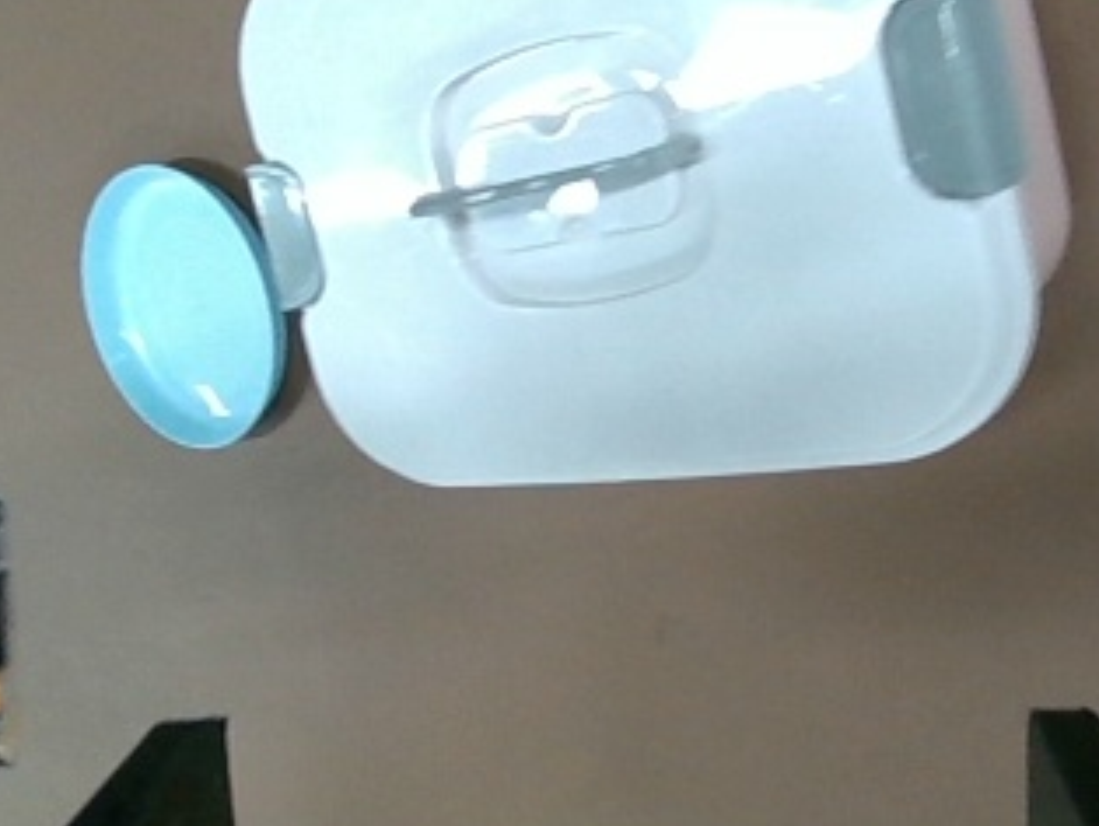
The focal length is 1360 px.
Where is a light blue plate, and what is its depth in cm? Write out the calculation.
Pixel: (187, 320)
Endpoints: (141, 166), (221, 445)
Apparent size = sqrt((221 - 141)**2 + (445 - 166)**2) = 290 px
Physical size ~ 18.4 cm
Depth = focal length * physical size / apparent size = 1360 * 18.4 / 290 = 86.3 cm
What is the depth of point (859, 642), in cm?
66.3
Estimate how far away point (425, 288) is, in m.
0.557
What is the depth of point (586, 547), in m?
0.741
